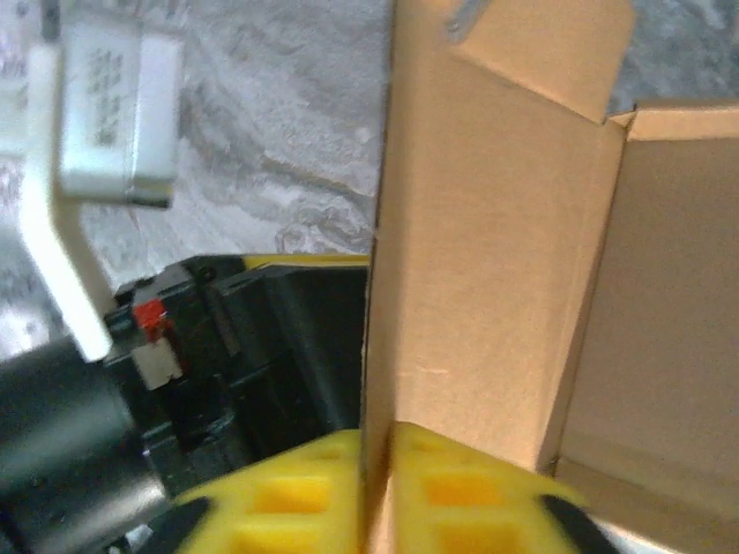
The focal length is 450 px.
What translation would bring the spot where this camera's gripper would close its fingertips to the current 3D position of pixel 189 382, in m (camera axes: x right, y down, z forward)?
(-0.043, -0.011, 0.010)

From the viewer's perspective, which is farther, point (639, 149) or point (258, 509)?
point (639, 149)

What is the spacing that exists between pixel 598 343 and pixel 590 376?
0.067ft

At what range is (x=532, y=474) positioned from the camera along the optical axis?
70mm

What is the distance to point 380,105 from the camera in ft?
0.964

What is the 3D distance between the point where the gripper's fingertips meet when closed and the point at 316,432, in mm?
27

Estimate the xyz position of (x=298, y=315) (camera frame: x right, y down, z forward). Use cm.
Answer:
(-1.7, 0.9, 10.6)

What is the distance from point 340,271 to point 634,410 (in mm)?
221

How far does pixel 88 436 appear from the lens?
0.335 ft

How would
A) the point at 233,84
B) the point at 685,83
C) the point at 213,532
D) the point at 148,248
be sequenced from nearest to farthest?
the point at 213,532 → the point at 685,83 → the point at 233,84 → the point at 148,248

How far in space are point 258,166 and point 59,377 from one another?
26.8 cm

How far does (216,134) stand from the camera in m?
0.366

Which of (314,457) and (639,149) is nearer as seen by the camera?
(314,457)

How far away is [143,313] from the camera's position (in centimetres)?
10.4

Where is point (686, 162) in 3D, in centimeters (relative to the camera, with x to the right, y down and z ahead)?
(15.8, -5.8, 22.3)

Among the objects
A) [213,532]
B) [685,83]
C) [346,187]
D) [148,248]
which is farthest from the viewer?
[148,248]

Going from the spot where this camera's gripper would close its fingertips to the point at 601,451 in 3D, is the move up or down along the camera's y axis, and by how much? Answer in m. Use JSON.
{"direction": "down", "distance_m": 0.065}

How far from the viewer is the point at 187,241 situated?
0.403 metres

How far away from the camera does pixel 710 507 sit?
0.230 meters

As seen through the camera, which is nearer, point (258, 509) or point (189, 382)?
point (258, 509)

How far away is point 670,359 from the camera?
0.238m

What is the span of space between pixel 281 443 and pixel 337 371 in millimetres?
22

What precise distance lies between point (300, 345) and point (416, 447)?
0.131 ft

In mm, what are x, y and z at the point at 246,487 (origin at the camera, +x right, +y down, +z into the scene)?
(-19, 32, 67)

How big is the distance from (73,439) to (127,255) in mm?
394

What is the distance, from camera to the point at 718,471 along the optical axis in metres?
0.229

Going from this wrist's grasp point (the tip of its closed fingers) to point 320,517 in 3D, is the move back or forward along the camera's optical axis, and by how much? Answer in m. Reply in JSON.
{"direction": "back", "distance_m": 0.034}
